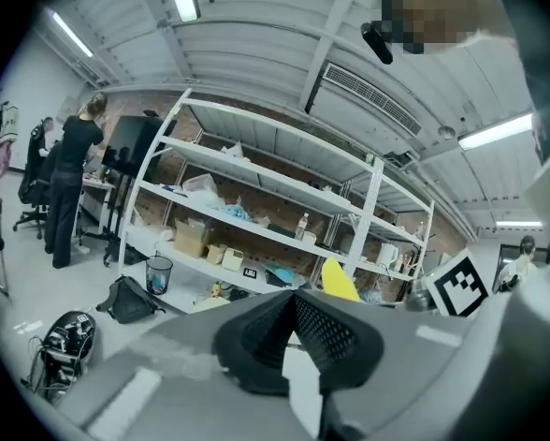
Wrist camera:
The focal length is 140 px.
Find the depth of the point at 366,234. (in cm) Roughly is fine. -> Roughly 101 cm.
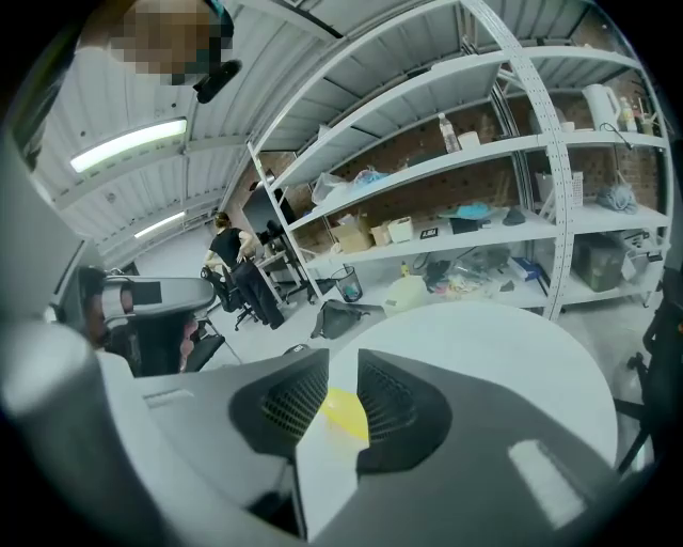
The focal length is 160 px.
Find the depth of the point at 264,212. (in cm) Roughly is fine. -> Roughly 191 cm.
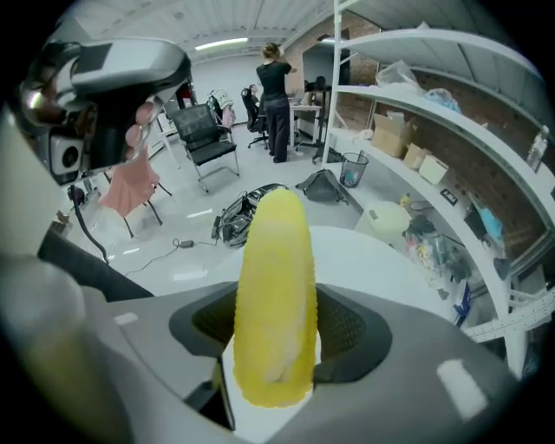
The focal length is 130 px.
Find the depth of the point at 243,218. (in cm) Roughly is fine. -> Roughly 108 cm.
